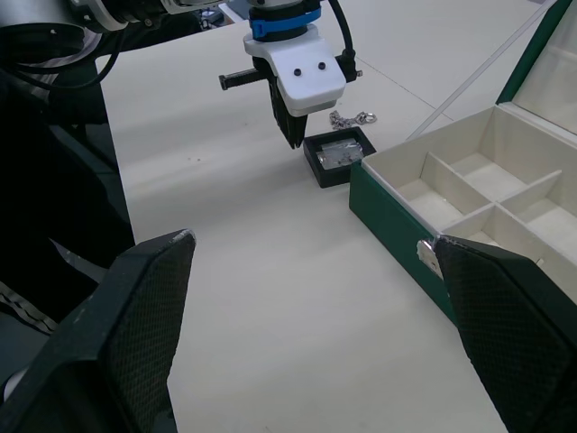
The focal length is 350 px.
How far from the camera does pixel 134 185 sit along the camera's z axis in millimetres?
402

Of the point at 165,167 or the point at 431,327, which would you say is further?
the point at 165,167

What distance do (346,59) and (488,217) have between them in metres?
0.17

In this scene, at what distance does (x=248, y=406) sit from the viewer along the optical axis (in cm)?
23.5

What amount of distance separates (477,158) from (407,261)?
16.8 cm

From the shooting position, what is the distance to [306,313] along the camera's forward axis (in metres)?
0.28

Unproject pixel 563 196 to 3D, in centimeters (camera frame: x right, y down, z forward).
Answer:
(24.3, -1.8, 30.9)

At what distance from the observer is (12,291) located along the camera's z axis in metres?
0.70

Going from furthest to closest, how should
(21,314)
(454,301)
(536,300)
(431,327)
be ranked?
(21,314) → (431,327) → (454,301) → (536,300)

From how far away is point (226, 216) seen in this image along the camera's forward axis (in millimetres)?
354

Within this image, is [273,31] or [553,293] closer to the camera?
[553,293]

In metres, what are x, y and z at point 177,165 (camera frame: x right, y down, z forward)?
(-0.133, -0.060, 0.417)

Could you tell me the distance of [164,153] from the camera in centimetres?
43.4

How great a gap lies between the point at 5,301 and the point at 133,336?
2.819ft

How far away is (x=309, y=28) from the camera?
271mm

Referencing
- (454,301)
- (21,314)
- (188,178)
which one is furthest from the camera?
(21,314)

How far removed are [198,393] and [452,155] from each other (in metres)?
0.32

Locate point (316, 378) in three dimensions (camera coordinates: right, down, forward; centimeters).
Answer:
(1.9, 11.3, 24.3)

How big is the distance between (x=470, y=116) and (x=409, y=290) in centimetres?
17.9

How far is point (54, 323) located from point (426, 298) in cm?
87.1

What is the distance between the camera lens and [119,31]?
0.30 m

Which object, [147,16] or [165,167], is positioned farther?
[165,167]

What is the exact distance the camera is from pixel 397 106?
17.89 inches
